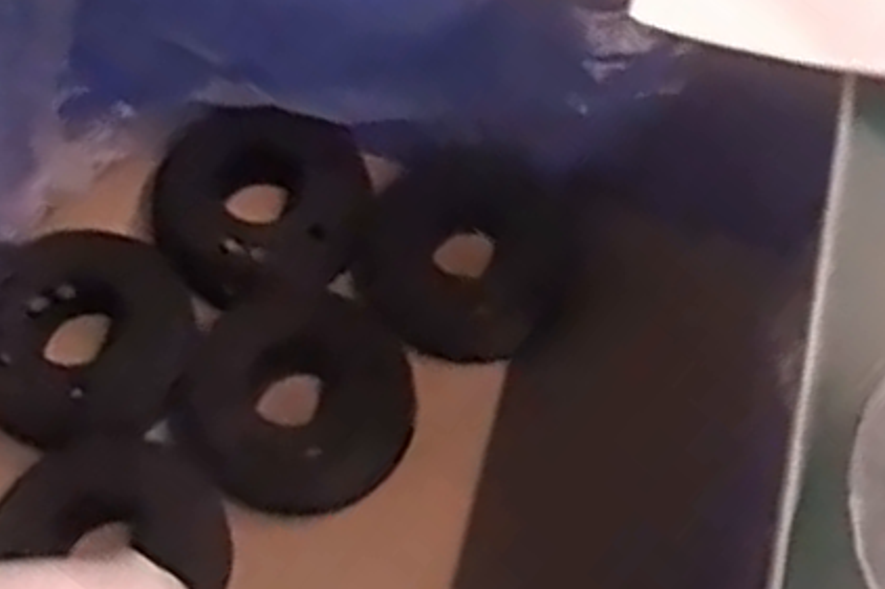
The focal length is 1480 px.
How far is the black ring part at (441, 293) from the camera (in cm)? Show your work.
Endpoints: (356, 256), (571, 256)
Physical size ~ 13.1 cm
Apparent size = 571 - 356 = 215 px
Depth = focal length * physical size / apparent size = 1480 * 13.1 / 215 = 90.2 cm
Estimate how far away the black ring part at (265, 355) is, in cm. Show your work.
Endpoints: (176, 405), (416, 403)
Physical size ~ 14.2 cm
Apparent size = sqrt((416 - 176)**2 + (405 - 403)**2) = 240 px
Depth = focal length * physical size / apparent size = 1480 * 14.2 / 240 = 87.6 cm
